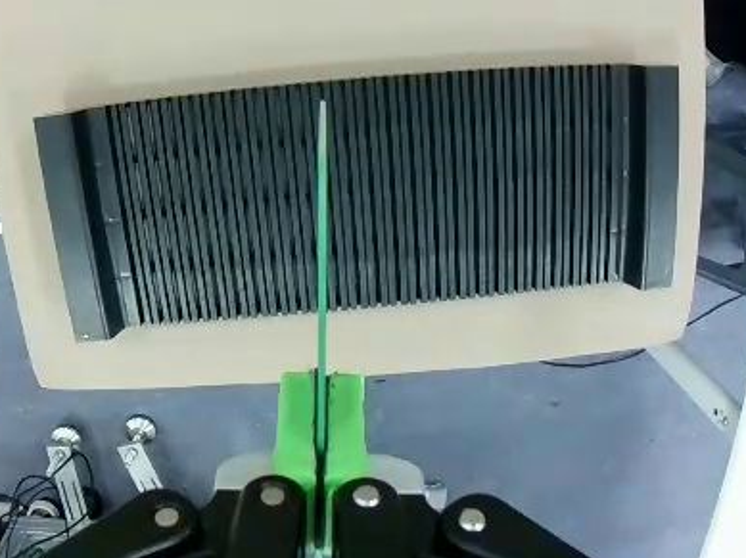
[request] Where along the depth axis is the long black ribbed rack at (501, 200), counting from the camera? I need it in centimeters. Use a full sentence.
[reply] Seen from the camera, the long black ribbed rack at (501, 200) lies at a depth of 51.1 cm.
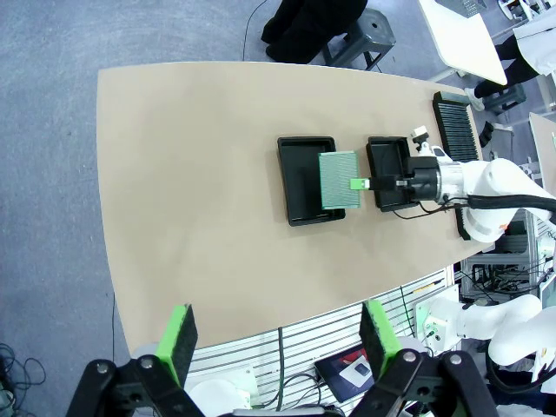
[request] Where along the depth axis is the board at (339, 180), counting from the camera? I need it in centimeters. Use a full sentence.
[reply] Seen from the camera, the board at (339, 180) lies at a depth of 63.7 cm.
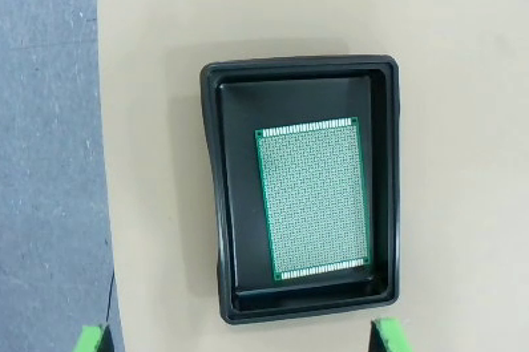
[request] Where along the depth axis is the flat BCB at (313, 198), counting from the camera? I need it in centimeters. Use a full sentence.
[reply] Seen from the camera, the flat BCB at (313, 198) lies at a depth of 36.1 cm.
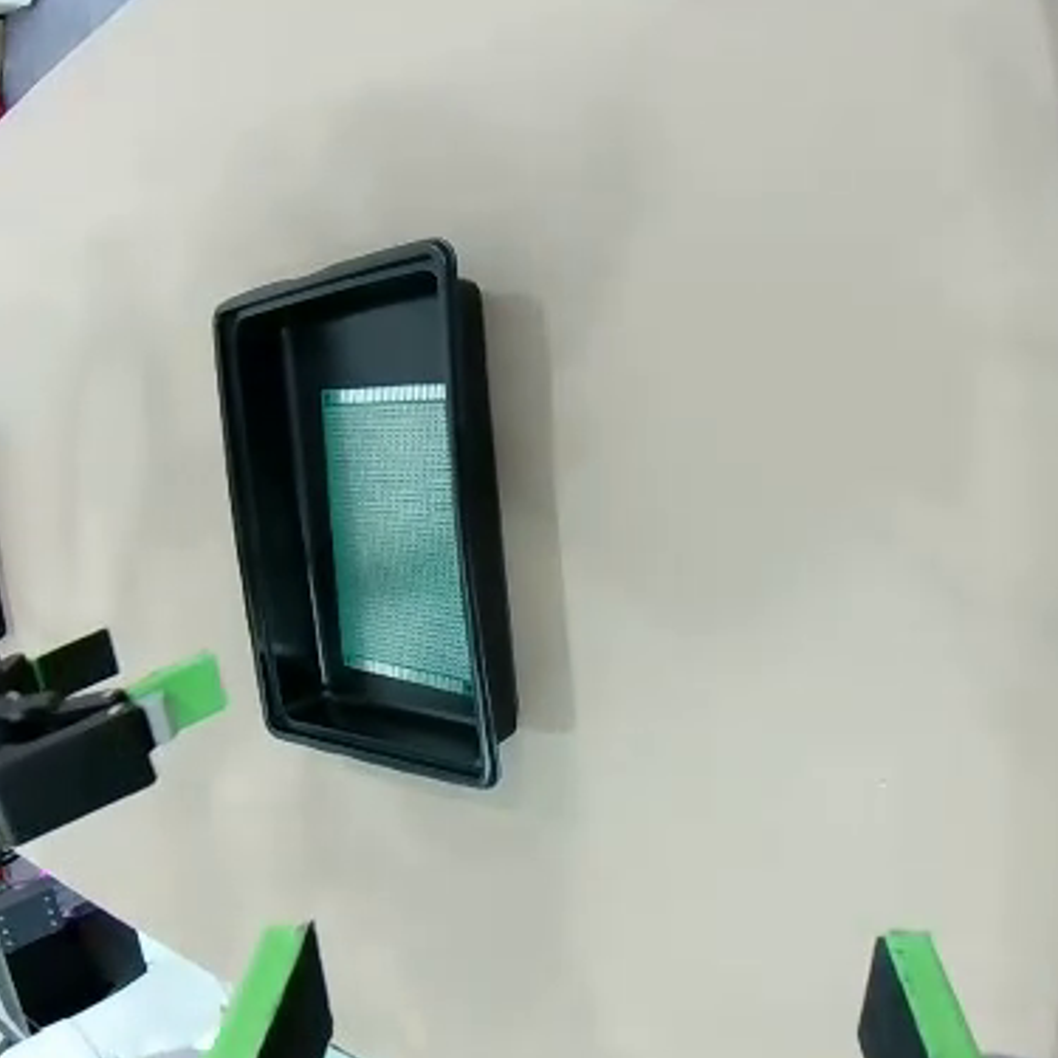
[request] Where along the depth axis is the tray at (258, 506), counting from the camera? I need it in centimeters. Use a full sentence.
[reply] Seen from the camera, the tray at (258, 506) lies at a depth of 40.8 cm.
